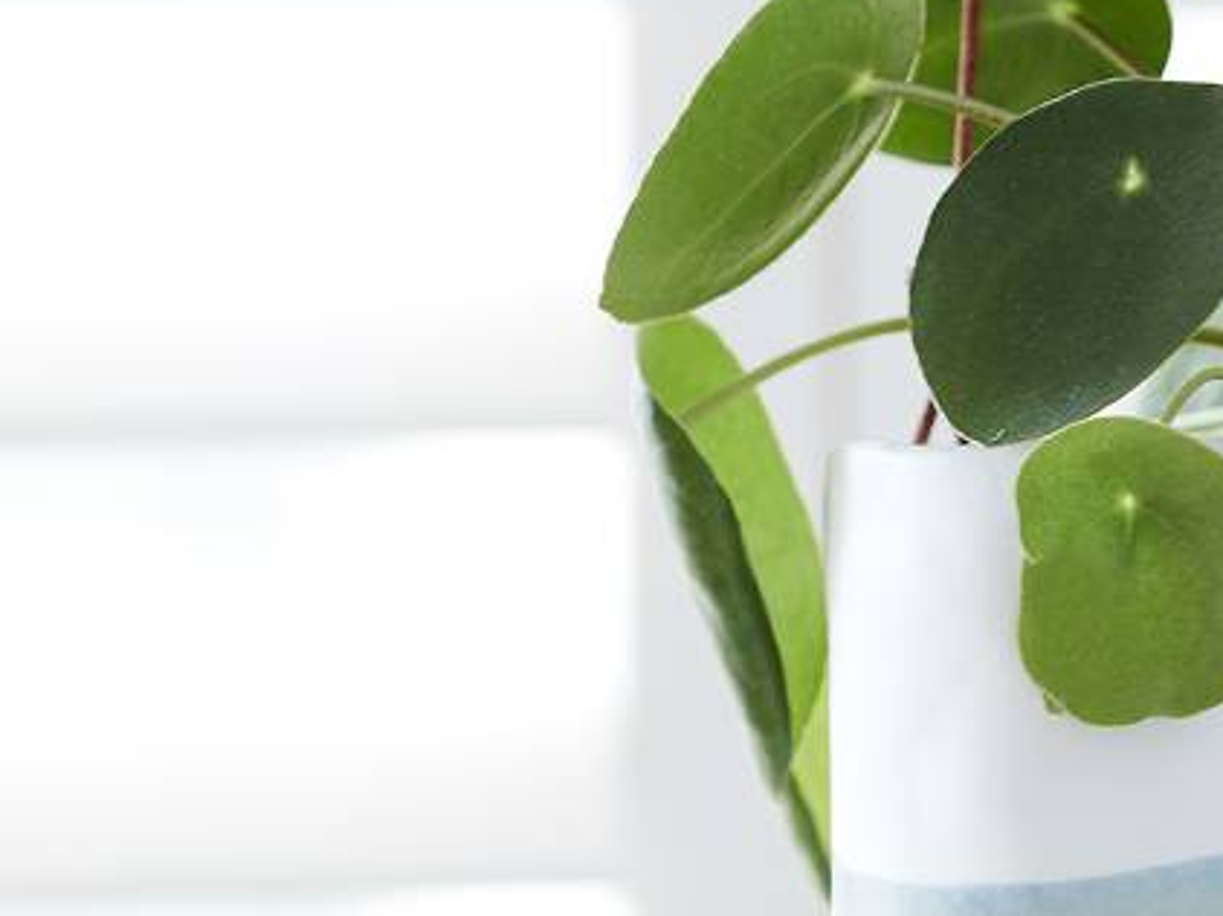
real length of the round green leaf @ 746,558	0.096 meters
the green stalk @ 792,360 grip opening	0.003 meters
